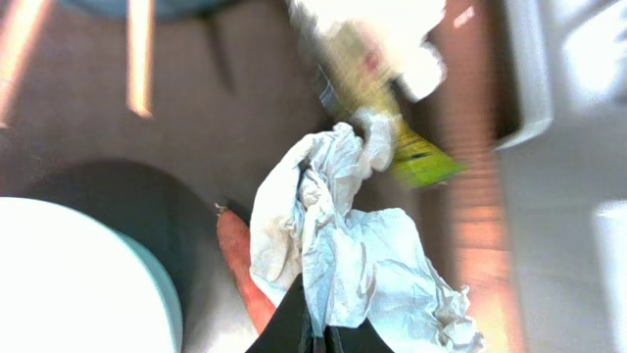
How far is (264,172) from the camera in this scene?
0.167 m

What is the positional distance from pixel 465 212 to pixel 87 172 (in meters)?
0.201

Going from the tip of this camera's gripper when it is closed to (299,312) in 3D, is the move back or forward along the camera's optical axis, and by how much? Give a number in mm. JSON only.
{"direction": "back", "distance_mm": 26}

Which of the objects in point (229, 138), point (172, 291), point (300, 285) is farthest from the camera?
point (229, 138)

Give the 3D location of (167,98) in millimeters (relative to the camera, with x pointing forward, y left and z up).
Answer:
(167, 79, 42)

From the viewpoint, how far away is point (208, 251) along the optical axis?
0.522ft

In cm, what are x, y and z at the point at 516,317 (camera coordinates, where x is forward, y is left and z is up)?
(16.7, -10.6, -7.4)

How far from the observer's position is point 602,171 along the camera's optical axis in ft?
0.396

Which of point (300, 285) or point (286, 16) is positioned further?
point (286, 16)

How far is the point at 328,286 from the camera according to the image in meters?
0.079

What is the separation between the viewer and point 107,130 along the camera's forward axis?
0.162 meters

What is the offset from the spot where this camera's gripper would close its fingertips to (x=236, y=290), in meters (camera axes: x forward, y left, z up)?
(0.063, 0.039, -0.023)

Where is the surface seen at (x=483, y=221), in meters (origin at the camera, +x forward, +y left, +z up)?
(0.178, -0.094, -0.025)

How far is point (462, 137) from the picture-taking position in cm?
18.3

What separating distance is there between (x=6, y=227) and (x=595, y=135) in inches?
8.91

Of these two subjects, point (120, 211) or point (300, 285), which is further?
point (120, 211)

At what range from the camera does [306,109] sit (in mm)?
174

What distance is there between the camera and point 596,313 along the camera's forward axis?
125mm

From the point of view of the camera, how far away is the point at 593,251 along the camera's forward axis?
0.411 feet

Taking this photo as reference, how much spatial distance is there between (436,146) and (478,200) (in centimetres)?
3.9

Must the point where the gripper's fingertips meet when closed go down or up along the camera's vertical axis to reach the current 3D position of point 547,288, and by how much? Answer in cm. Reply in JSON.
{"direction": "down", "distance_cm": 1.8}

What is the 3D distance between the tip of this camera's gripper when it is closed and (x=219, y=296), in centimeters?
8.1

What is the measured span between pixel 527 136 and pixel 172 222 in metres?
0.180

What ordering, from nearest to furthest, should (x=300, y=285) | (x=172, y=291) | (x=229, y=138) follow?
1. (x=300, y=285)
2. (x=172, y=291)
3. (x=229, y=138)

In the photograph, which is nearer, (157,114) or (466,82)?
(157,114)

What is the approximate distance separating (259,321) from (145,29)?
6.35 inches

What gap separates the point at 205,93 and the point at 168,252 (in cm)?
8.4
